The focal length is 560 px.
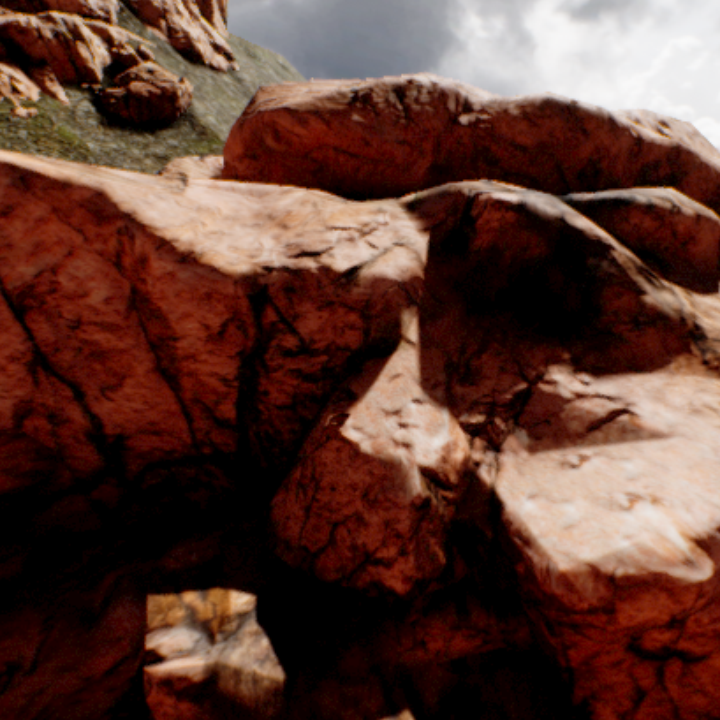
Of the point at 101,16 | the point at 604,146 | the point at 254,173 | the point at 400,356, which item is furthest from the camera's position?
the point at 101,16

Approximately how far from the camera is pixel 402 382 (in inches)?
603

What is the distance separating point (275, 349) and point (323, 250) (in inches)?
141

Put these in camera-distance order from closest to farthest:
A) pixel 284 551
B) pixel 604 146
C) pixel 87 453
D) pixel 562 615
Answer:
pixel 562 615
pixel 284 551
pixel 87 453
pixel 604 146

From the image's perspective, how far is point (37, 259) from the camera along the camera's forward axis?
17.8 metres

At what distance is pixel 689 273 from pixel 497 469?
40.6 ft

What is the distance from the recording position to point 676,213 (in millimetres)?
20000

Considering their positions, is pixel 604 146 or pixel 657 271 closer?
pixel 657 271

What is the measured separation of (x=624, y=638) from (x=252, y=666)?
7.57 metres

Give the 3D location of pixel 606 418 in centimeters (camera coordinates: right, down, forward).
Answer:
(677, 158, 1483)

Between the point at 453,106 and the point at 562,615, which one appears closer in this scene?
the point at 562,615

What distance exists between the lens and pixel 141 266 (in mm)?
17042

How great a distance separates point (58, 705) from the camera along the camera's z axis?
13098 mm

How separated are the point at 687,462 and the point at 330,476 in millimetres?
8786

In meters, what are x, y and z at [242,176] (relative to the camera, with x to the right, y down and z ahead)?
(-5.74, -9.12, 28.55)

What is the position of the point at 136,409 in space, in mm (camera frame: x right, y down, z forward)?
(-6786, 1489, 18213)

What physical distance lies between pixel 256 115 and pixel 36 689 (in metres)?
23.1

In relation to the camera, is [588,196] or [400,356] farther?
[588,196]

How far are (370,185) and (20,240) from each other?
13515 mm

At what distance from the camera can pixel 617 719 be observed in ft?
38.5

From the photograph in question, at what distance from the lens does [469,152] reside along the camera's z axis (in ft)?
77.4

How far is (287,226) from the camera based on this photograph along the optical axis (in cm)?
1934

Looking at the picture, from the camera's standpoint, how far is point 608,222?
19.7m
